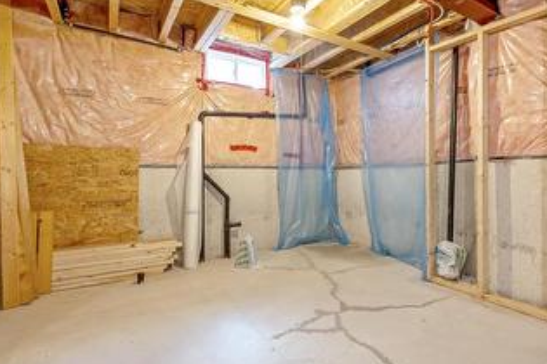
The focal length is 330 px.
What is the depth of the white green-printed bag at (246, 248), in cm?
361.7
